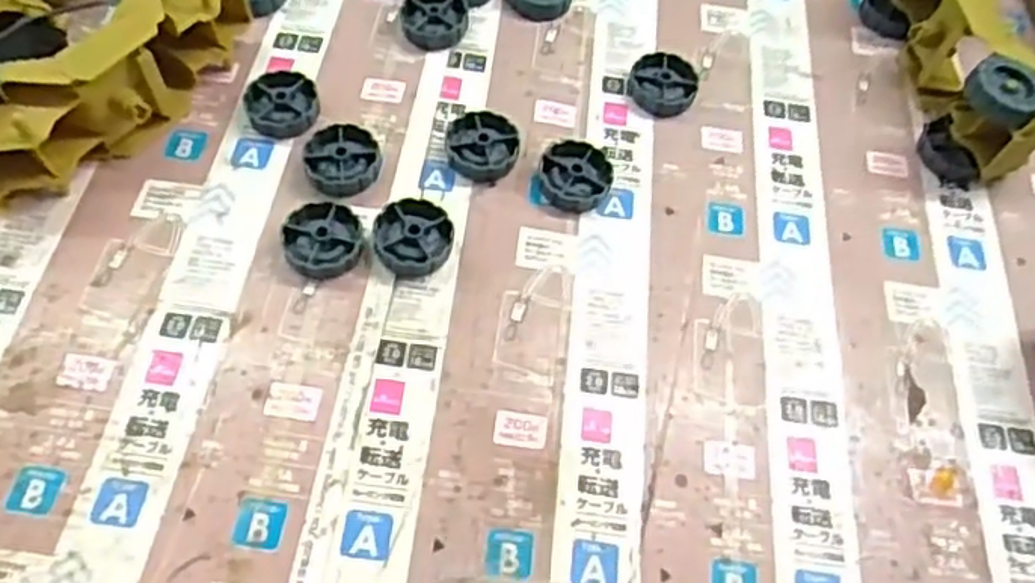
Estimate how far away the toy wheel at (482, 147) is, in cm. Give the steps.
Opposite edges: (444, 144), (520, 144)
Actual size ≈ 4.0 cm
Apparent size = 520 − 444 = 76 px
Focal length ≈ 870 px
Distance = focal length × actual size ÷ apparent size = 870 × 4.0 ÷ 76 = 45.8 cm
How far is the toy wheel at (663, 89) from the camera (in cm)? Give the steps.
Opposite edges: (626, 84), (699, 84)
Actual size ≈ 4.1 cm
Apparent size = 699 − 626 = 73 px
Distance = focal length × actual size ÷ apparent size = 870 × 4.1 ÷ 73 = 48.9 cm
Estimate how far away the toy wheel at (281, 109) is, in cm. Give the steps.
Opposite edges: (243, 104), (319, 104)
Actual size ≈ 4.1 cm
Apparent size = 319 − 243 = 76 px
Distance = focal length × actual size ÷ apparent size = 870 × 4.1 ÷ 76 = 46.9 cm
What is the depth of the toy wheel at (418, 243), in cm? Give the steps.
Opposite edges: (371, 234), (455, 234)
Actual size ≈ 4.1 cm
Apparent size = 455 − 371 = 84 px
Distance = focal length × actual size ÷ apparent size = 870 × 4.1 ÷ 84 = 42.5 cm
